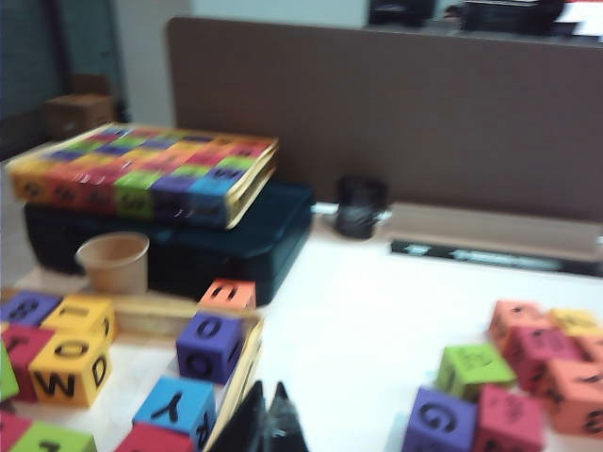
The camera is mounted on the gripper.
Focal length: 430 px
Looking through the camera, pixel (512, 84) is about 0.69 meters away.
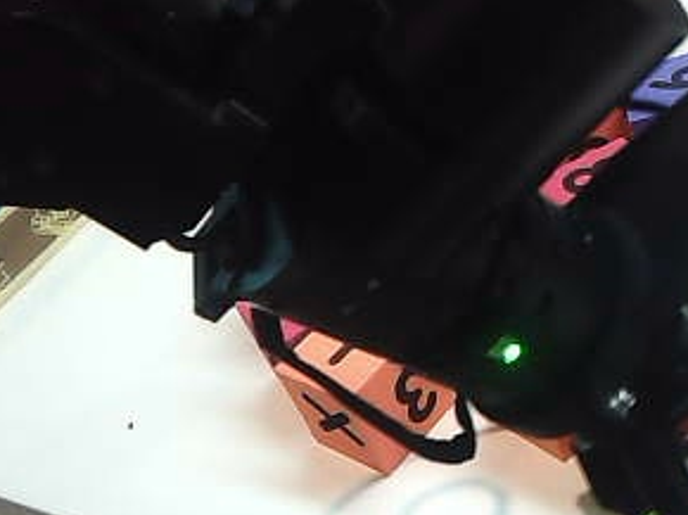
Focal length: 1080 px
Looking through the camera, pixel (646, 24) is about 0.20 meters away.
